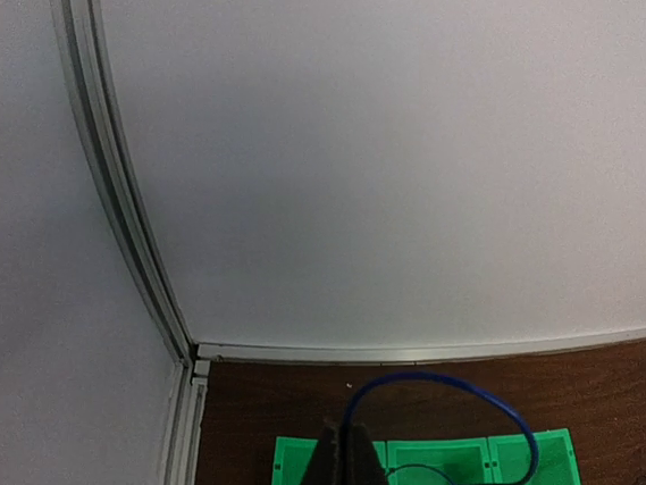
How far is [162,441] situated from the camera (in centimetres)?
45.4

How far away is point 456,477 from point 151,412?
40.7cm

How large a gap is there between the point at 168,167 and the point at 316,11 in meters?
0.201

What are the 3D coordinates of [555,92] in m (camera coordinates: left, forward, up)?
(-0.213, 0.289, 0.139)

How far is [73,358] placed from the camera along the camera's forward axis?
0.274 meters

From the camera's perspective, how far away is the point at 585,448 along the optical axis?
42.1cm

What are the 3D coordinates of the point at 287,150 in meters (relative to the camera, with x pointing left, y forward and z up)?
(0.032, 0.341, 0.084)

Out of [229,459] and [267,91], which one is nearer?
[267,91]

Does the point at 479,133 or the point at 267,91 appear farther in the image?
the point at 479,133

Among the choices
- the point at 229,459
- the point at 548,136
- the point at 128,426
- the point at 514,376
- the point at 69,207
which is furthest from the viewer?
the point at 514,376

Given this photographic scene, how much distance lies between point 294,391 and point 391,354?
0.159m

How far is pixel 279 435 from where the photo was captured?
0.453 meters

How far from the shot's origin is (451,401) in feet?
1.618

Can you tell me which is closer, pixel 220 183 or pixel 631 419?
pixel 220 183

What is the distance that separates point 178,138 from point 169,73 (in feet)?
0.209

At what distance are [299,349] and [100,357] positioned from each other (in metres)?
0.307

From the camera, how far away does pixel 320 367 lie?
532mm

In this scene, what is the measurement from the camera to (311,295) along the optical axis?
48.6 cm

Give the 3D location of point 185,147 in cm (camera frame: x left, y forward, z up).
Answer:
(12.9, 33.5, 8.9)

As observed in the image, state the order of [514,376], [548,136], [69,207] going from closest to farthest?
[69,207]
[548,136]
[514,376]

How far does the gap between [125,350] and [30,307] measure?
17.9 centimetres

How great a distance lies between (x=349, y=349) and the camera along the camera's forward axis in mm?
568

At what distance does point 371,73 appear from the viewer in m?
0.289
